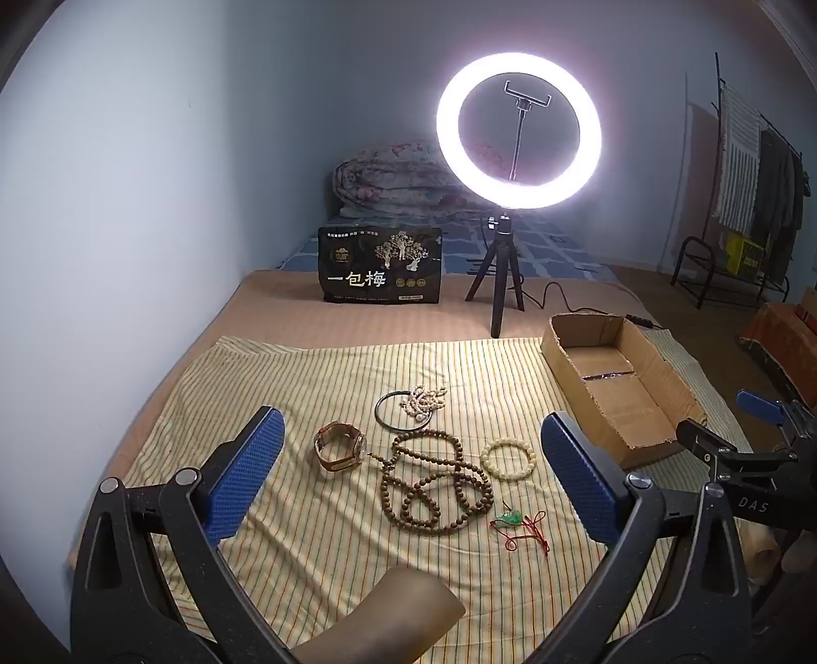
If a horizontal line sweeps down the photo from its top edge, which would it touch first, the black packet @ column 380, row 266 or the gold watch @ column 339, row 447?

The black packet.

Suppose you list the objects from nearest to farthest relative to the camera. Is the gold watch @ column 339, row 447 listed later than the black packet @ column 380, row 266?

No.

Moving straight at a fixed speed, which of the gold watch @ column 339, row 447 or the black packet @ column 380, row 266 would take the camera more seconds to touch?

The black packet.

